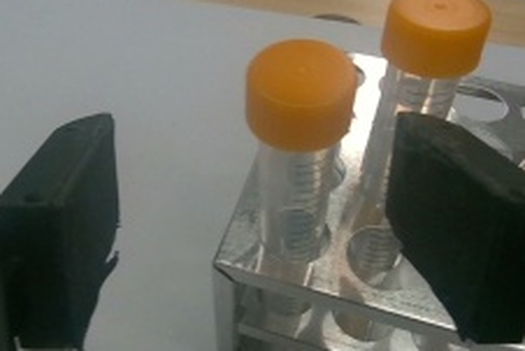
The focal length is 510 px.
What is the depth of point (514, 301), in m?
0.074
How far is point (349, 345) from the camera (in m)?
0.141
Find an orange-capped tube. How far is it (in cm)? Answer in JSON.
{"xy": [303, 80], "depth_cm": 9.2}
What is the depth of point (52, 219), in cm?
7.3
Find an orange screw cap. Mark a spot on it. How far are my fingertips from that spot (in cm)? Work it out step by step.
Where the fingertips would meet: at (257, 185), depth: about 11.2 cm
Orange screw cap: at (437, 19), depth: about 10.3 cm
Ahead = object depth - fingertip depth = 10.3 - 11.2 = -0.9 cm
Right of the fingertips: about 3.6 cm
Down from the fingertips: about -3.4 cm
Distance = sqrt(ahead^2 + right^2 + down^2) = sqrt((-0.9)^2 + 3.6^2 + (-3.4)^2) = 5.0 cm
